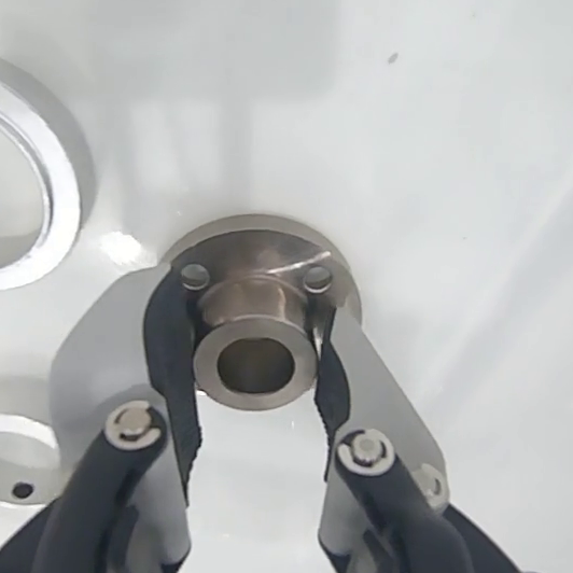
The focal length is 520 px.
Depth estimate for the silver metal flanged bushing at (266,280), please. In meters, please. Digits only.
0.125
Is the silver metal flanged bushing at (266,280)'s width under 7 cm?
yes
